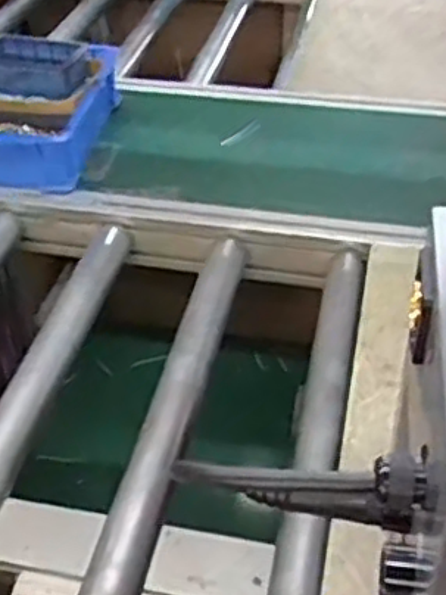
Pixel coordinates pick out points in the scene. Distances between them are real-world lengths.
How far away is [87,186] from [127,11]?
0.931m

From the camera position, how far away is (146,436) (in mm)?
798

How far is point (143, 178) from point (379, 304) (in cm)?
43.6

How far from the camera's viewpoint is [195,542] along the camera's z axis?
935mm

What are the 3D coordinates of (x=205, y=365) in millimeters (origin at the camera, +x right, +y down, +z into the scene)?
(-19, 71, 866)

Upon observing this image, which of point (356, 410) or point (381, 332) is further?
point (381, 332)

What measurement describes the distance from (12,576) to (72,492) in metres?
0.666

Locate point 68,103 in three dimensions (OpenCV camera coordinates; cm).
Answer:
(-22.1, -27.6, 117.9)

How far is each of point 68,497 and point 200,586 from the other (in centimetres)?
75.1

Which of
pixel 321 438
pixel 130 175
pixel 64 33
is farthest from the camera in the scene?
pixel 64 33

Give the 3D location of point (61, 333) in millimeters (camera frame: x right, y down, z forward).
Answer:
(-179, 40, 915)

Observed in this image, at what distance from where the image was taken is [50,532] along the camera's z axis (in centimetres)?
98.5

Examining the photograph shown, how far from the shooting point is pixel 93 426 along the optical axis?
75.84 inches

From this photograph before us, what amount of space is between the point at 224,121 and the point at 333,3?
60.4cm

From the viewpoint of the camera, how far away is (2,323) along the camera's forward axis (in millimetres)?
1674

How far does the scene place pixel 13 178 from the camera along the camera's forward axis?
1084mm

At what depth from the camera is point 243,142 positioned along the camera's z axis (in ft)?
3.895

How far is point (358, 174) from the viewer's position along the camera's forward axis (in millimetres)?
1158

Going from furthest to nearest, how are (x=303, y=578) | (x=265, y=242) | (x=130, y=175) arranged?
(x=130, y=175) > (x=265, y=242) > (x=303, y=578)

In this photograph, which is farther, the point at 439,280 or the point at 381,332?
the point at 381,332

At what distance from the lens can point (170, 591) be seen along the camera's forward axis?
0.903 metres

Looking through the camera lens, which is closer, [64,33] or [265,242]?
[265,242]

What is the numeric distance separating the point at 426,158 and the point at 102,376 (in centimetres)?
105.5
